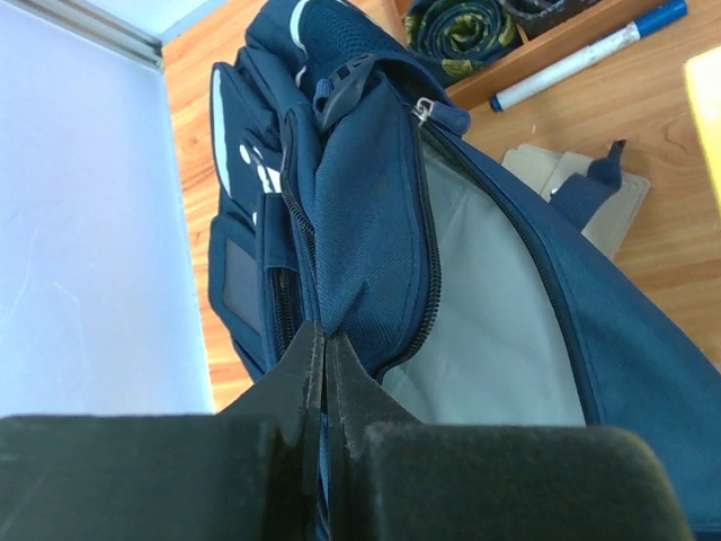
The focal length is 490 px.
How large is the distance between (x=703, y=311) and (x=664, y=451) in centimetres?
19.4

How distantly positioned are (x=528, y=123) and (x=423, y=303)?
0.33 meters

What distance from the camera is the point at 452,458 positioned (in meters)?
0.03

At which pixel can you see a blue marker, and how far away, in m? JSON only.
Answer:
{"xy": [585, 54], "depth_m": 0.392}

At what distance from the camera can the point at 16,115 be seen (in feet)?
1.65

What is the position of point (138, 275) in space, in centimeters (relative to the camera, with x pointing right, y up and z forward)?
(-28.1, -0.6, 59.3)

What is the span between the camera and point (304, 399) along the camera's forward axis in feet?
0.29

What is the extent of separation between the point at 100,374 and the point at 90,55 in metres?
0.41

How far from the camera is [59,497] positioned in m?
0.03

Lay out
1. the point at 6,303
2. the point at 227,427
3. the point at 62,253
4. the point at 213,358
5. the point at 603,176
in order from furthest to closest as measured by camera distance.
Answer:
1. the point at 213,358
2. the point at 62,253
3. the point at 6,303
4. the point at 603,176
5. the point at 227,427

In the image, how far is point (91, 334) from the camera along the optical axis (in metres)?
0.53

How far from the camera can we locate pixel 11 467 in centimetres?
3.0

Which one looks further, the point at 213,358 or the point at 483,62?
the point at 213,358

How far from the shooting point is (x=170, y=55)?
644 mm

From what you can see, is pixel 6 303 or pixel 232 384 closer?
pixel 6 303

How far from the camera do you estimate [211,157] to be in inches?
23.62

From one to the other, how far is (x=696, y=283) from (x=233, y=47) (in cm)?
53.7

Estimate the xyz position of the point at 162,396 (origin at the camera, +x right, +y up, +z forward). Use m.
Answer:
(-0.246, -0.156, 0.584)
